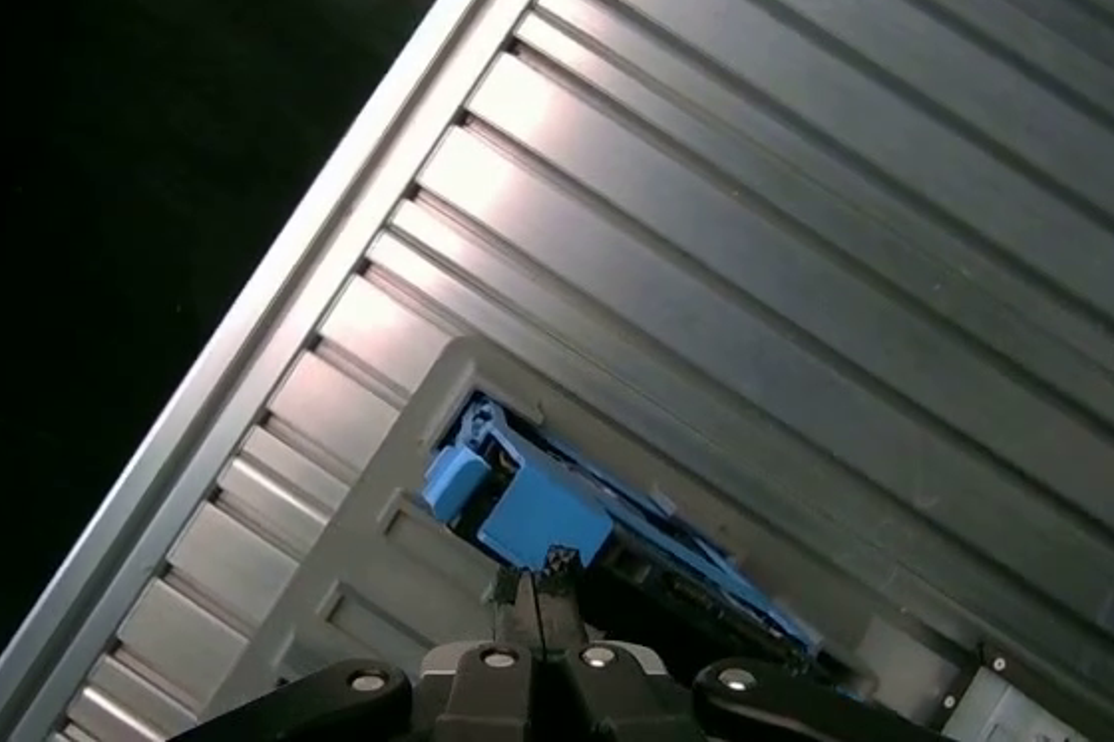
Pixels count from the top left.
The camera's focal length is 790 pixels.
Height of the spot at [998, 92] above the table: 0.00 m
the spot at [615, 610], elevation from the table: 0.15 m
